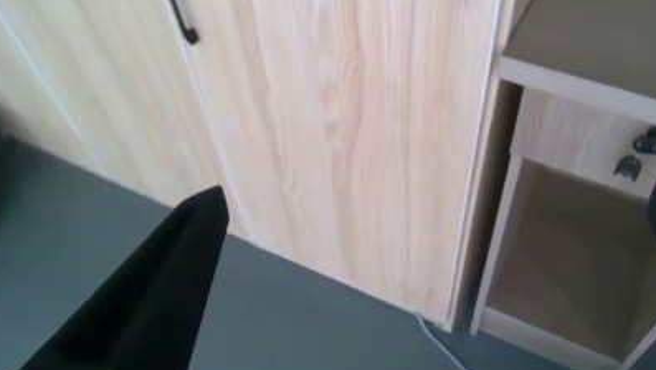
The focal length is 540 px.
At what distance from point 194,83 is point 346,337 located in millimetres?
550

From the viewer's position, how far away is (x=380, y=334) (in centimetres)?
102.0

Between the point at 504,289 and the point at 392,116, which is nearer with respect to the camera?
the point at 392,116

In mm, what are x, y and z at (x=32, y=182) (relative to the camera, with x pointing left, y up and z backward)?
(730, 3, -1393)

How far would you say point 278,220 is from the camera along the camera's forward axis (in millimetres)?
948

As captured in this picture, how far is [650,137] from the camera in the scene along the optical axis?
1.538ft

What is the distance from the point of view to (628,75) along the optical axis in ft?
1.511

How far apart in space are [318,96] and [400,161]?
0.422 feet

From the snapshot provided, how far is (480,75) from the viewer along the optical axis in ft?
1.697

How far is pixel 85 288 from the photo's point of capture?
1163 millimetres

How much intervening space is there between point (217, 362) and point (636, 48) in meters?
0.871

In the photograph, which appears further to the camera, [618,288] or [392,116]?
[618,288]

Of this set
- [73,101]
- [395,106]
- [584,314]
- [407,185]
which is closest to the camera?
[395,106]

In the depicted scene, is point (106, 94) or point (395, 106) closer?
point (395, 106)

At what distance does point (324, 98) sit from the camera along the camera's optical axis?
656 mm

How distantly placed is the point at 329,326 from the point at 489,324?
12.33 inches

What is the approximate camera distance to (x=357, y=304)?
3.509 ft

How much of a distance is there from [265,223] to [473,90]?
21.58 inches

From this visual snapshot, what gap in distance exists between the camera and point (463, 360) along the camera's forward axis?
3.156ft

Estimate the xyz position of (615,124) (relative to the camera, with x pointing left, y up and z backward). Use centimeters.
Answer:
(-27.2, 5.8, -48.4)

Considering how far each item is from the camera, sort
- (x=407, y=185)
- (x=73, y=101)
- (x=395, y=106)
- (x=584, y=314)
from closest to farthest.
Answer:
(x=395, y=106) < (x=407, y=185) < (x=584, y=314) < (x=73, y=101)

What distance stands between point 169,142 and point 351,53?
0.486m

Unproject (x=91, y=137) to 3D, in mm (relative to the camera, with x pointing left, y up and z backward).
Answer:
(473, 92, -1127)
